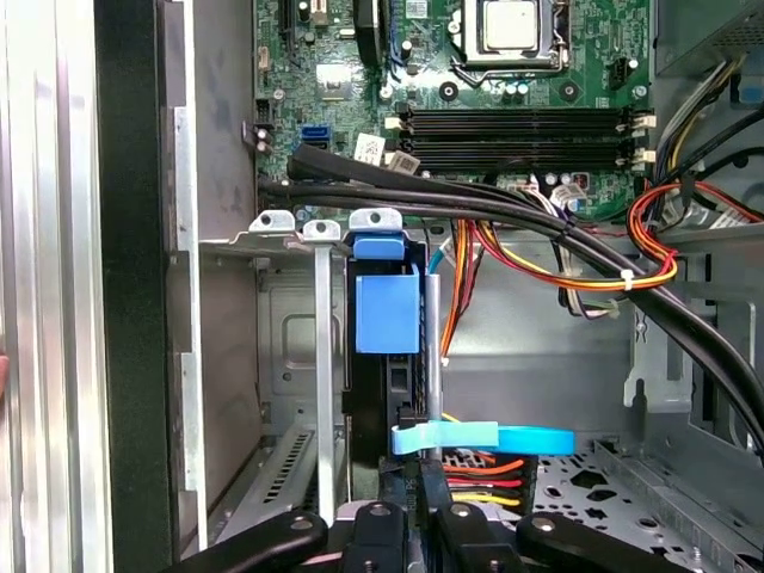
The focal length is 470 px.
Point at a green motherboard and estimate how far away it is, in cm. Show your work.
Pixel: (314, 78)
Edges: (256, 88), (648, 88)
Size in pixels = 648 - 256 = 392 px
True size ≈ 24.6 cm
Depth = focal length × true size / size in pixels = 470 × 24.6 / 392 = 29.5 cm
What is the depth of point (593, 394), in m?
0.316
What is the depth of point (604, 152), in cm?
28.8
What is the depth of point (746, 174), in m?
0.303
